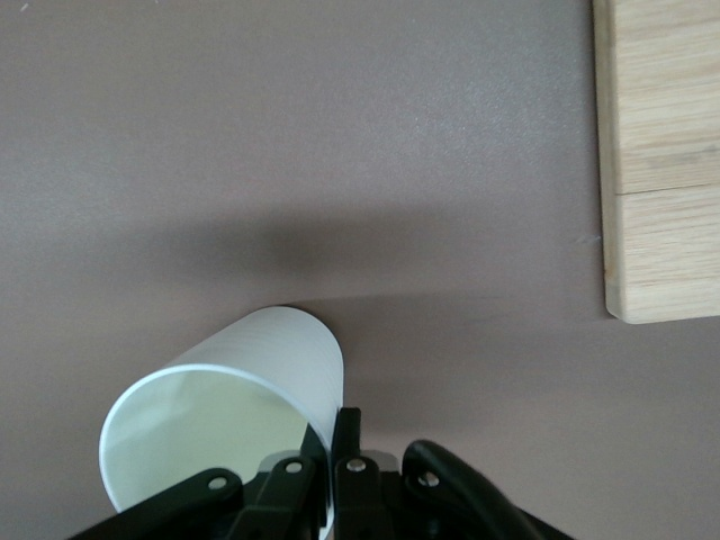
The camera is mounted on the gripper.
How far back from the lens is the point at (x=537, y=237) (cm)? About 19.2 centimetres.
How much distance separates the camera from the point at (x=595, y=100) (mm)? About 180 millimetres.
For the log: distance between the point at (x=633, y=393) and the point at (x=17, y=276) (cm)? About 30.3 centimetres.
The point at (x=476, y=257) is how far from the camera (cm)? About 19.6 centimetres.
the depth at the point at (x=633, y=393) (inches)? About 8.0 inches.
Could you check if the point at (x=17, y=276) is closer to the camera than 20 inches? Yes.
